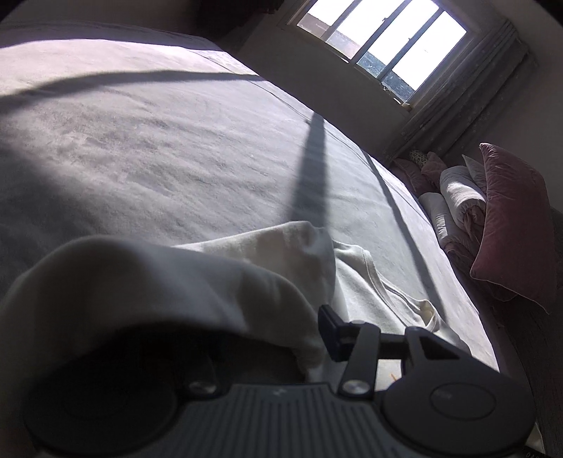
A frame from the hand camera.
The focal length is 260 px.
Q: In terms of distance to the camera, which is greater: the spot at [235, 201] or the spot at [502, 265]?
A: The spot at [502, 265] is the more distant one.
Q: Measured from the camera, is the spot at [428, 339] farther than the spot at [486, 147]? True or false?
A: false
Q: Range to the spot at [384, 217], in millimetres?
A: I'd say 548 millimeters.
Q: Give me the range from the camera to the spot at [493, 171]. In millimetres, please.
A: I'd say 740 millimeters.
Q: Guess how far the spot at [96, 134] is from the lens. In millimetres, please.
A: Approximately 178 millimeters.
